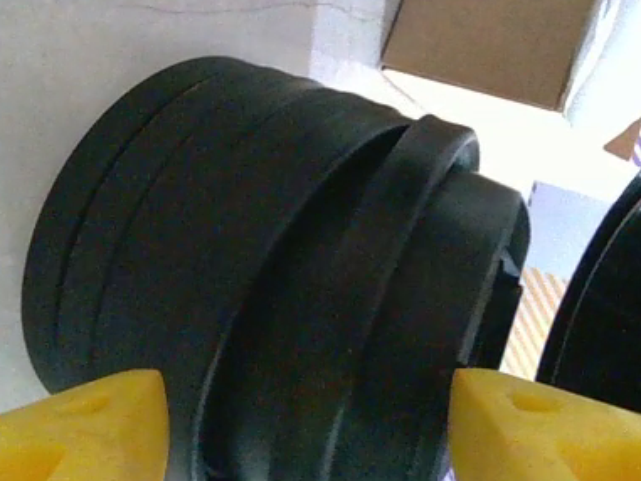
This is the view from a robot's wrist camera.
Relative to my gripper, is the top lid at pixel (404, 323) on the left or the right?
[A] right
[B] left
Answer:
A
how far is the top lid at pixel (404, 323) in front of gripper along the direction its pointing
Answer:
9 mm
